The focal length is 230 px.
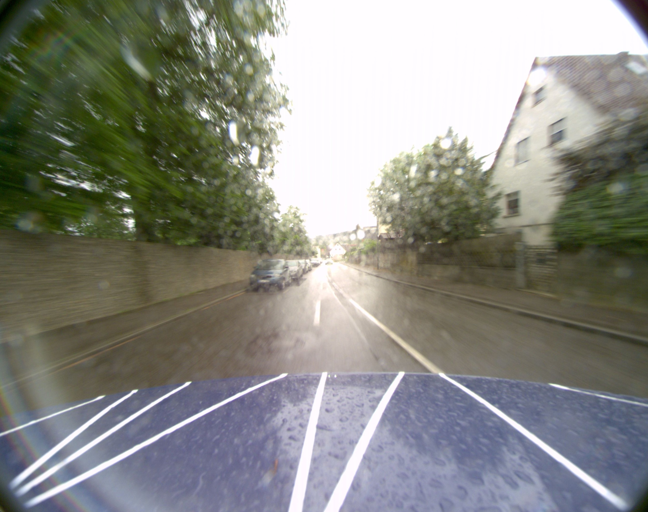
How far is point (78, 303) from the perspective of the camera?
565 cm

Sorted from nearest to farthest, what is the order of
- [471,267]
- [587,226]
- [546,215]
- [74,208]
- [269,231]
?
[74,208] < [587,226] < [471,267] < [546,215] < [269,231]

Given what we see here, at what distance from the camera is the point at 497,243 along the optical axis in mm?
9050

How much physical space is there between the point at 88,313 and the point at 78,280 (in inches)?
35.3

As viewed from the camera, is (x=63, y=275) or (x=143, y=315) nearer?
(x=63, y=275)

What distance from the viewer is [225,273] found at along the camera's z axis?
13.7 metres

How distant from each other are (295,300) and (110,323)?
5.40 metres

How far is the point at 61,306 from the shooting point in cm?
531

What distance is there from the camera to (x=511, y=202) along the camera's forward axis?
13.8m

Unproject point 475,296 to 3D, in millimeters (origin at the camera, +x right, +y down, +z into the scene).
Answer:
(5451, 1392, 8267)

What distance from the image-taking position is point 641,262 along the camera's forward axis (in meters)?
5.09

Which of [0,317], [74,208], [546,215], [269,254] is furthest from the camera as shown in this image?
[269,254]

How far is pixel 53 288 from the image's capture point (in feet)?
17.0

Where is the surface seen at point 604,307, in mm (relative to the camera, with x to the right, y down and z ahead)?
(6957, 1207, 5676)

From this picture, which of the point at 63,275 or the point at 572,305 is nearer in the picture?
the point at 63,275

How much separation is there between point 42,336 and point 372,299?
8.89m

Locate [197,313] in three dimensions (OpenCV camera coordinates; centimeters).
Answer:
(-388, 167, 693)

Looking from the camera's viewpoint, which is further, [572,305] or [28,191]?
[572,305]

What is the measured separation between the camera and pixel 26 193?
4.82 metres

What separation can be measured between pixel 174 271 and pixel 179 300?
1.17 m

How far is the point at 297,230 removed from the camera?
4299 centimetres

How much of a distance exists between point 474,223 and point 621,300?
638 cm

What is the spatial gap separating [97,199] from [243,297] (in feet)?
18.6
